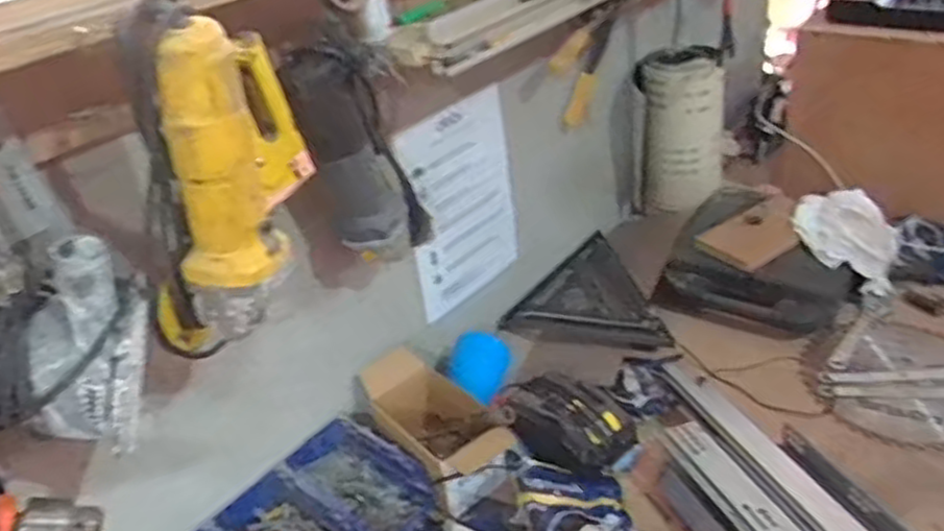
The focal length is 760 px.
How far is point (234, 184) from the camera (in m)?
0.589
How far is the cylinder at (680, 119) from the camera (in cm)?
136.8
